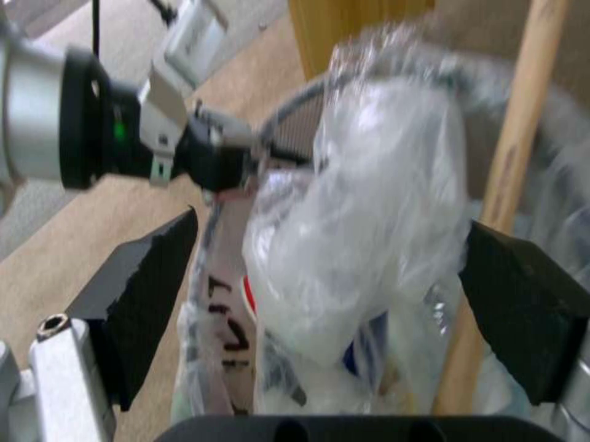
Would you say the stick at x=522, y=123 is behind the point at x=224, y=323, depth-wise, from the camera's view?
Answer:
No
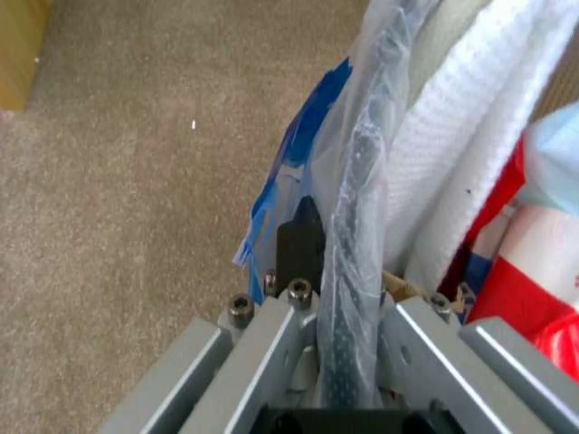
Would you say the white slipper at x=459, y=145 is behind the point at x=63, y=138, depth-wise, from the camera's view?
Answer:
No
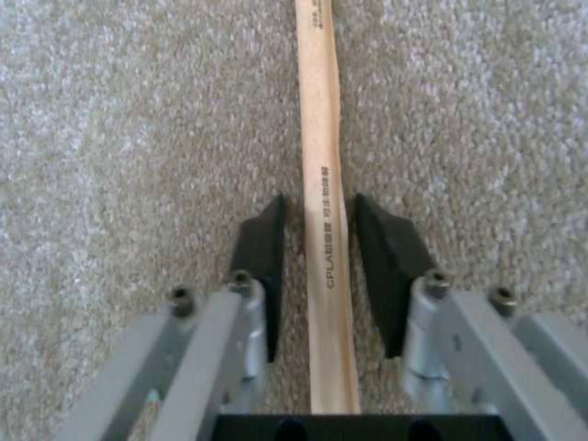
Would you say the point at x=168, y=255 is behind the stick at x=321, y=153, depth-wise, from the camera's view?
Answer:
Yes
